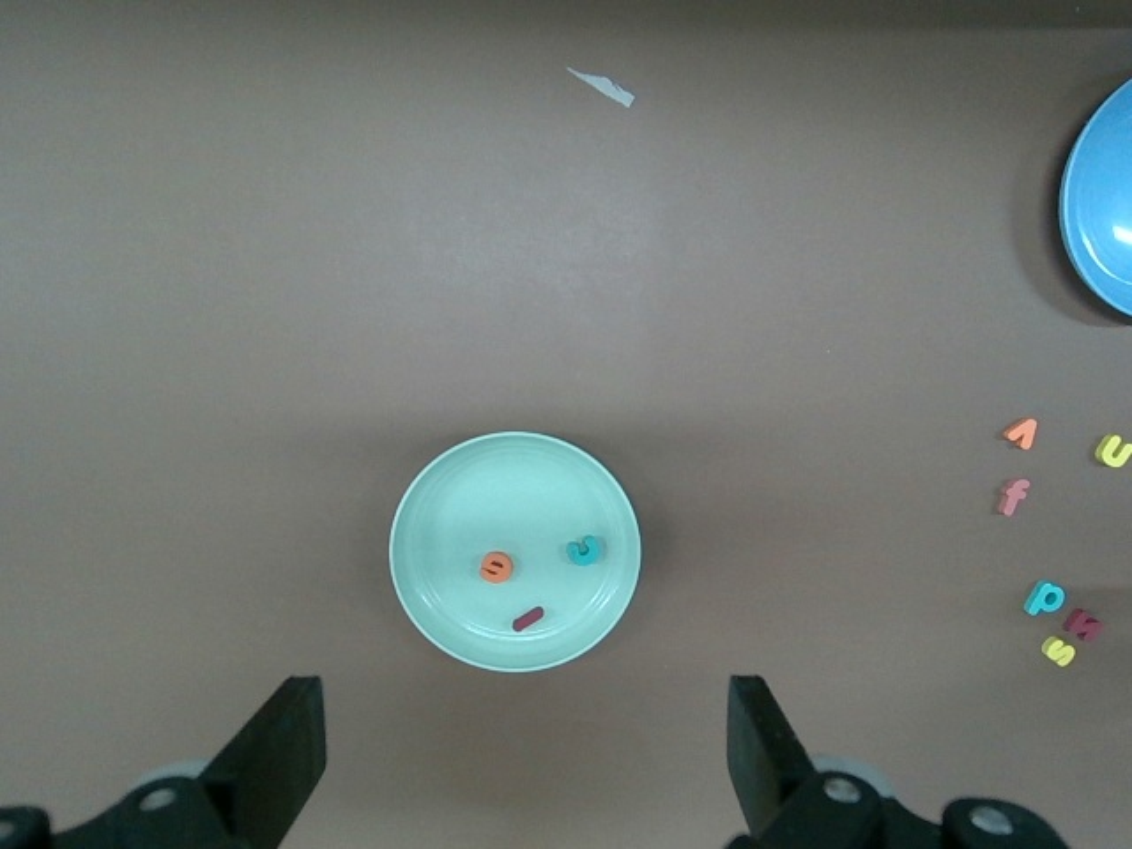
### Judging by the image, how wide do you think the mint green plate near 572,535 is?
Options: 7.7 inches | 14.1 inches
7.7 inches

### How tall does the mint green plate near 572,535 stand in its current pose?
0.8 inches.

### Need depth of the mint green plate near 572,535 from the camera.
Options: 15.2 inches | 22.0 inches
22.0 inches

